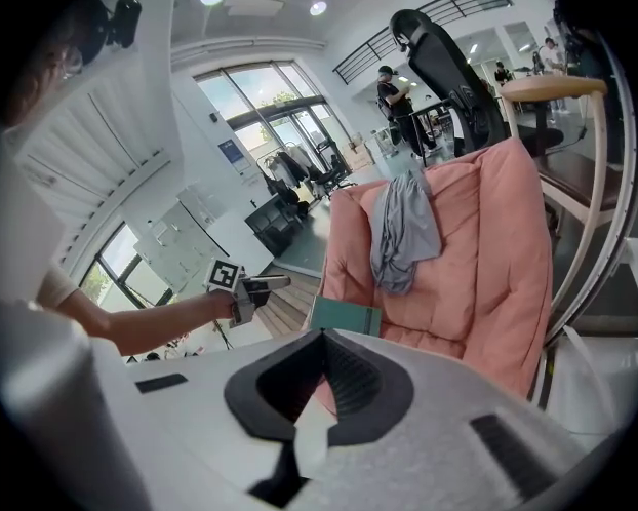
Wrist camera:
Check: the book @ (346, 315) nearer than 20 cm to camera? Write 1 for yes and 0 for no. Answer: 0
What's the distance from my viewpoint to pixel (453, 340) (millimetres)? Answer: 338 mm
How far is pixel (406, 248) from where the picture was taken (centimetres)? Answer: 42.9 cm
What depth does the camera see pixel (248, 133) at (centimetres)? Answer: 266.4 cm
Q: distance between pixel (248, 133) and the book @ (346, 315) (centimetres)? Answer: 392.4 cm
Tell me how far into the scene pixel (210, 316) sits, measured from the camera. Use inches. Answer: 11.3 in
